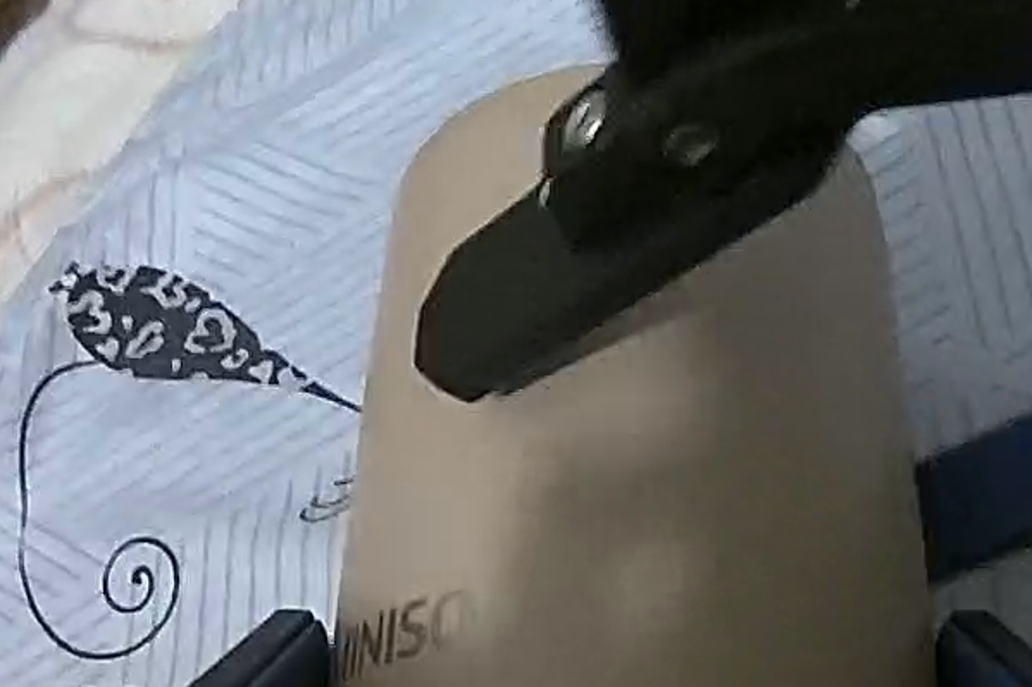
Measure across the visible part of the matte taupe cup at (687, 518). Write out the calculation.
Real size ≈ 6.2 cm
Endpoints: (356, 495), (918, 535)
Size in pixels = √((918 - 356)² + (535 - 495)²) = 563 px
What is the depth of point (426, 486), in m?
0.135
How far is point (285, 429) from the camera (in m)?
0.241
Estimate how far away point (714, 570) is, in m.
0.125
